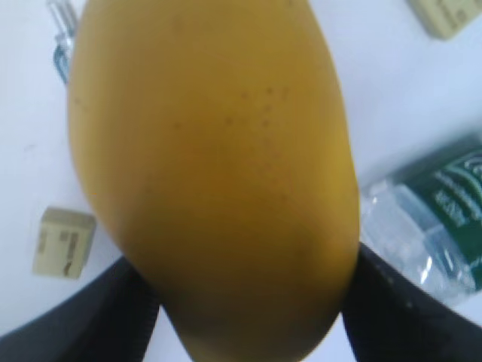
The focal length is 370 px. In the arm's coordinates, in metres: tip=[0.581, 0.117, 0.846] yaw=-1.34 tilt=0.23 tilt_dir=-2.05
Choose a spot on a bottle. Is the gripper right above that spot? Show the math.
Bottle: pixel (422, 222)
Spot straight below the gripper: (248, 265)
Error right in the picture ≈ 0.079 m
Error up in the picture ≈ -0.009 m, ignoring height (the point only appears above the landing spot because of the viewpoint)
Picture right, in the arm's axes = (cos(yaw), sin(yaw)) = (cos(-1.34), sin(-1.34)) = (0.229, -0.973)
Picture up, in the arm's axes = (-sin(yaw), cos(yaw)) = (0.973, 0.229)
Move = error right · picture right + error up · picture up = 0.079 · (0.229, -0.973) + (-0.009) · (0.973, 0.229) = (0.009, -0.079) m
New position = tip + move = (0.581, 0.117) + (0.009, -0.079) = (0.590, 0.038) m
Distance to move = √(0.009² + (-0.079)²) = 0.080 m
Lined up (within 0.02 m)? 0.080 ≥ 0.02, so no
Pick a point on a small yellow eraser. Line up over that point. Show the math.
Small yellow eraser: pixel (65, 235)
Spot straight below the gripper: (248, 265)
Error right in the picture ≈ -0.072 m
Error up in the picture ≈ -0.021 m, ignoring height (the point only appears above the landing spot because of the viewpoint)
Picture right, in the arm's axes = (cos(yaw), sin(yaw)) = (cos(-1.34), sin(-1.34)) = (0.229, -0.973)
Picture up, in the arm's axes = (-sin(yaw), cos(yaw)) = (0.973, 0.229)
Move = error right · picture right + error up · picture up = -0.072 · (0.229, -0.973) + (-0.021) · (0.973, 0.229) = (-0.037, 0.065) m
New position = tip + move = (0.581, 0.117) + (-0.037, 0.065) = (0.544, 0.182) m
Distance to move = √((-0.037)² + 0.065²) = 0.075 m
Lined up before moving (within 0.02 m)? 0.075 ≥ 0.02, so no
